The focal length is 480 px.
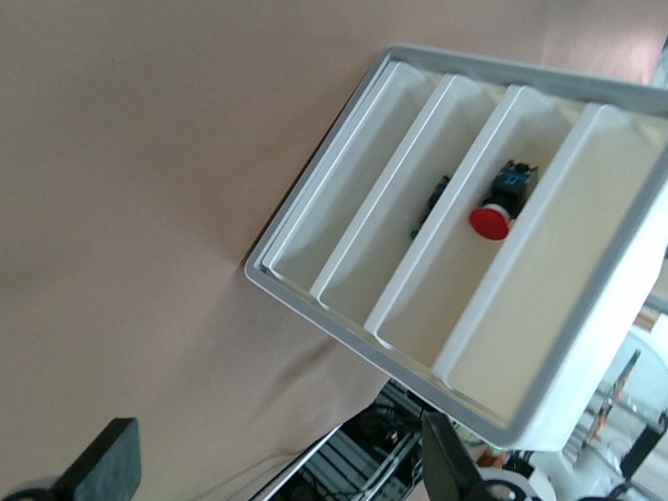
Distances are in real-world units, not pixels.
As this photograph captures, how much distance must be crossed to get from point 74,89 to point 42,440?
29.3cm

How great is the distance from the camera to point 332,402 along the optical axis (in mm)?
763

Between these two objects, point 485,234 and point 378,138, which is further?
point 378,138

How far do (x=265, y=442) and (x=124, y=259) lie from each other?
1.276 feet

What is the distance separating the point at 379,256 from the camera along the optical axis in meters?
0.483

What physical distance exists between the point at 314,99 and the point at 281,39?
7.2 centimetres

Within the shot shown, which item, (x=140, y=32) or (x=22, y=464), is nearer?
(x=140, y=32)

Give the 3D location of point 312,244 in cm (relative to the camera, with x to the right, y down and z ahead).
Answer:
(-2.2, -0.6, 50.3)

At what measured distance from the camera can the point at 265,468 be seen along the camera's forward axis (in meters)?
0.694

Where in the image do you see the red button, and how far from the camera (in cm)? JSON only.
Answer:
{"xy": [490, 221], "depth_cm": 44.6}

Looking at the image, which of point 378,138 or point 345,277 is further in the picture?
point 378,138

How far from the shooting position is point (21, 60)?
0.275 m

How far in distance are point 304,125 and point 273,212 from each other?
0.091 meters

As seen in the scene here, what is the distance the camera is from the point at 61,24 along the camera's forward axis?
28.2 centimetres

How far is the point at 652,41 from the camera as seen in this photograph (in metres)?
1.203

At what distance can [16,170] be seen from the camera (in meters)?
0.298

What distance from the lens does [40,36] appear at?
0.277 meters

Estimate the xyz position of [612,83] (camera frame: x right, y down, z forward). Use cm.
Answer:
(21.9, -13.1, 38.2)
